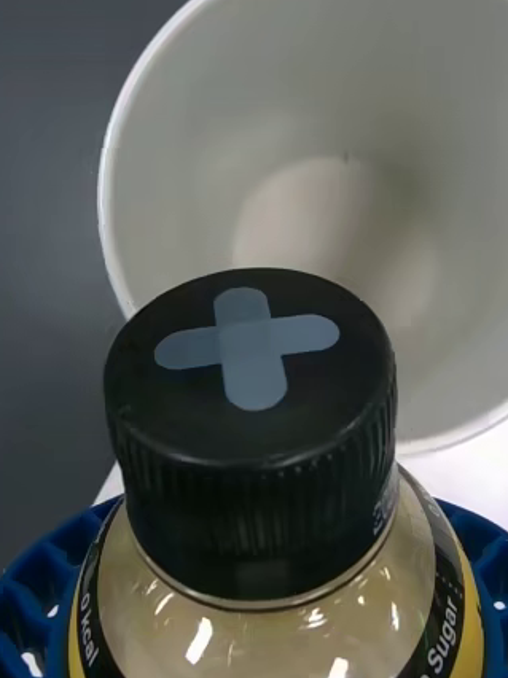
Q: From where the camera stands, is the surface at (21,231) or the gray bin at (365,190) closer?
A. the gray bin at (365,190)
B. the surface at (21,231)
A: A
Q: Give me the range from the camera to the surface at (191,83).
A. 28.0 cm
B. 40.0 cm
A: A
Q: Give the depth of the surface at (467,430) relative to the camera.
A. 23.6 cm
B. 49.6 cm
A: A
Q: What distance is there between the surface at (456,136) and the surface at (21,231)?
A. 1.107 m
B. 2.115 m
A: A
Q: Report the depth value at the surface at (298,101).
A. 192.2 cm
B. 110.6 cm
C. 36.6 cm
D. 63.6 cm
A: C
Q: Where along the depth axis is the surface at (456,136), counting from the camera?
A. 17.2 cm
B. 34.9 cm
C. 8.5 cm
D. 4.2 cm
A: B
